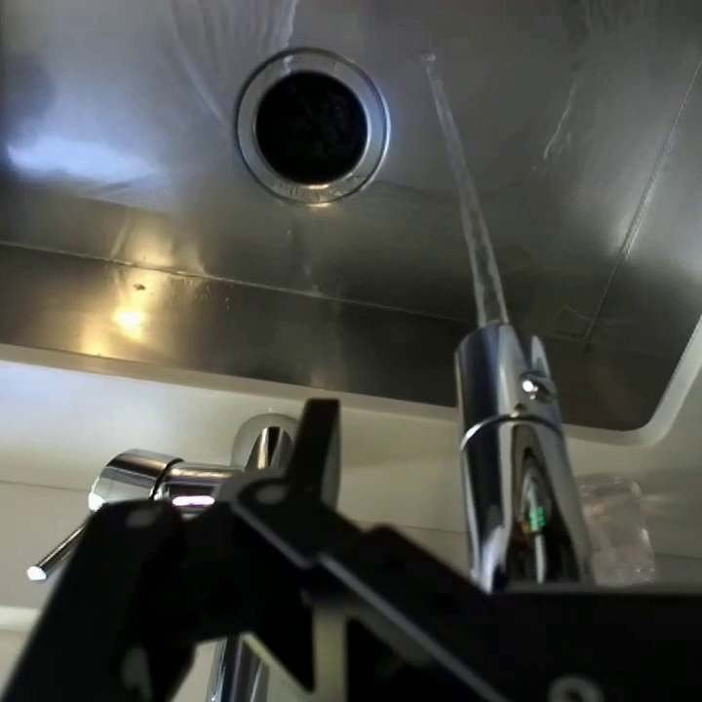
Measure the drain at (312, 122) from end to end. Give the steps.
Actual size ≈ 11.5 cm
Opposite edges: (297, 201), (326, 53)
Size in the image = √((326 − 297)² + (201 − 53)²) = 151 px
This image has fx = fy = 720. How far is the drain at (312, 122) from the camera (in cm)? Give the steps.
Depth = focal length × actual size / size in the image = 720 × 11.5 / 151 = 54.8 cm
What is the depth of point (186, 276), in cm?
60.4
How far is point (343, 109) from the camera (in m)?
0.56
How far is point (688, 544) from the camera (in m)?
0.58
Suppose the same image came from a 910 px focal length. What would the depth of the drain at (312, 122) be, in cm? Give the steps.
Depth = focal length × actual size / size in the image = 910 × 11.5 / 151 = 69.3 cm
